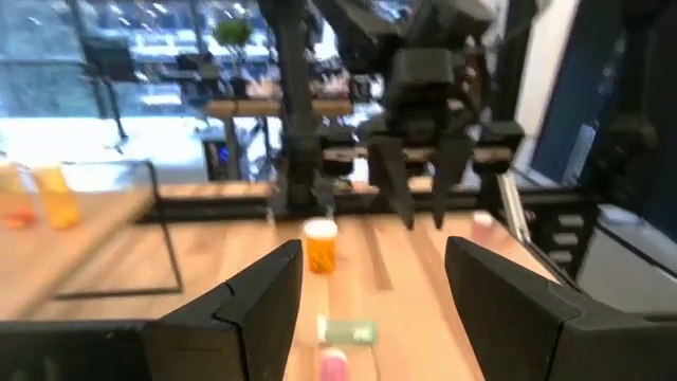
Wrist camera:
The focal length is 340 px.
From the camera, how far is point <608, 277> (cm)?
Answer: ~182.1 centimetres
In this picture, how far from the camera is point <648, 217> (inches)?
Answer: ~89.3 inches
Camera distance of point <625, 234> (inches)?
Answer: ~87.9 inches
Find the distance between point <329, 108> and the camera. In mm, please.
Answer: ~1899 millimetres
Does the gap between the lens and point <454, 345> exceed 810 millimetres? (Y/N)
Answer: N
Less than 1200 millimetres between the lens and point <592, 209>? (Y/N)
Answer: Y
